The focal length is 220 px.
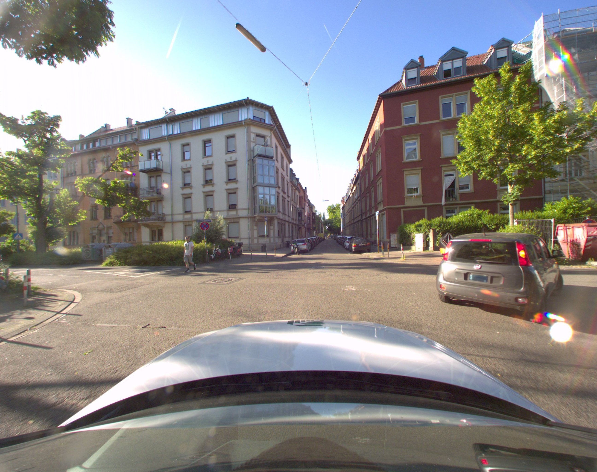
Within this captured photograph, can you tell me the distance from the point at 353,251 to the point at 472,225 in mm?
8654

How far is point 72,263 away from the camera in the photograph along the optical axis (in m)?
17.9

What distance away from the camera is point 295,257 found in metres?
18.4

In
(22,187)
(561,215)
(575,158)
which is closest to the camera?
(561,215)

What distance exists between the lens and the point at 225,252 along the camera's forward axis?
53.6ft

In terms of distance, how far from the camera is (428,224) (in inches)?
652

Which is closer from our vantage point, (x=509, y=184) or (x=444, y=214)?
(x=509, y=184)

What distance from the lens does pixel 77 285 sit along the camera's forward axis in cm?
919

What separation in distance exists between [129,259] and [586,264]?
2479 cm

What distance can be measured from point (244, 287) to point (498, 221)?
17.0 m

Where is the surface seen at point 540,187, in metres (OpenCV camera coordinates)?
(19.20, -3.77, 18.00)

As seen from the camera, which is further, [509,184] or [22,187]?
[22,187]

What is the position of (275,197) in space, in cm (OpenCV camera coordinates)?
(-309, -422, 2550)

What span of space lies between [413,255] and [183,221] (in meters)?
25.7

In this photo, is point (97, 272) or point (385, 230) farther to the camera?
point (385, 230)

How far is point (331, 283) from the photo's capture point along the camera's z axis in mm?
7065

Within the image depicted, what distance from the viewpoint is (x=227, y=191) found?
2606cm

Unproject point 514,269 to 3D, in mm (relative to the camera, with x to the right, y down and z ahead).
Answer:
(3570, 579, 3764)

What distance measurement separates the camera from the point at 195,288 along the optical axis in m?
7.33

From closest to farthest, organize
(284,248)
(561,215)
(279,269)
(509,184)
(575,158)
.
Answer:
(279,269) → (509,184) → (561,215) → (575,158) → (284,248)

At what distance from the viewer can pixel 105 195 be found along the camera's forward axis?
72.0ft

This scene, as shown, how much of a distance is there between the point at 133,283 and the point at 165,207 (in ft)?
75.5

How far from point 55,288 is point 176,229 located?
2064 centimetres
